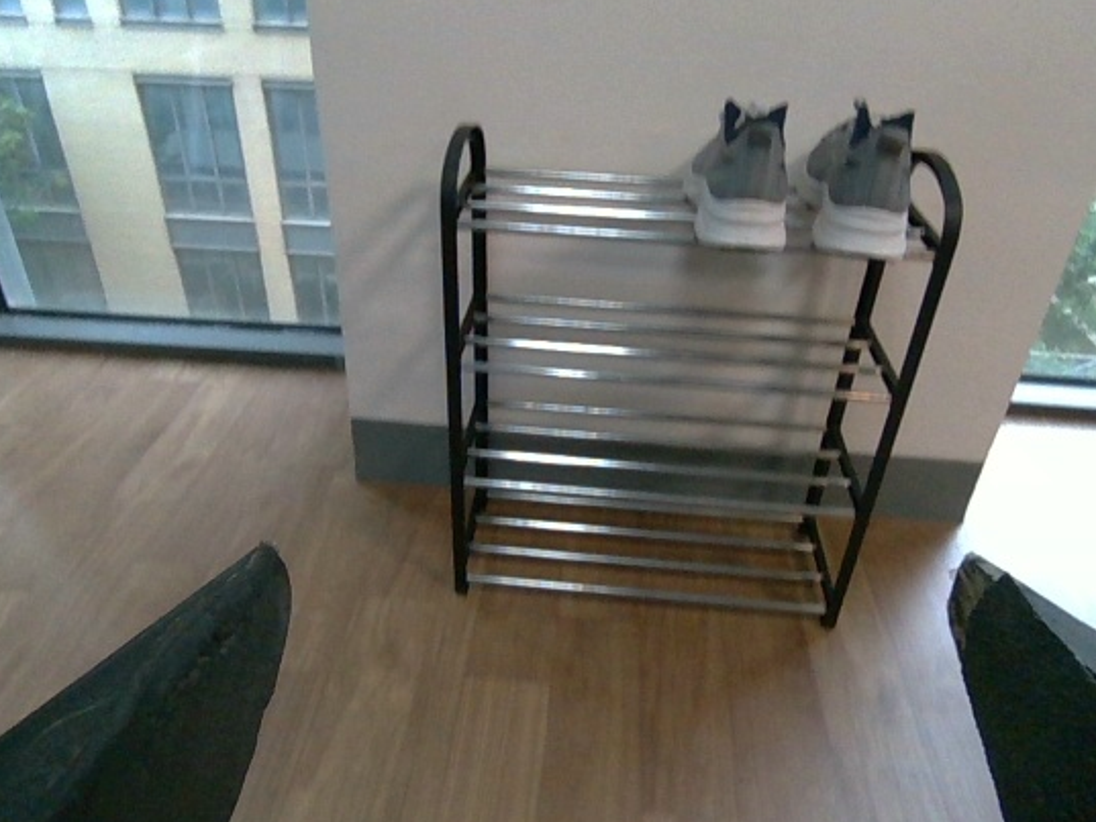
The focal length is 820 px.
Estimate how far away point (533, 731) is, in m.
0.868
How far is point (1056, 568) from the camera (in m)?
1.093
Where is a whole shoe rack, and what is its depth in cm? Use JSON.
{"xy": [584, 492], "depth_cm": 112.9}
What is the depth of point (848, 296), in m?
0.989
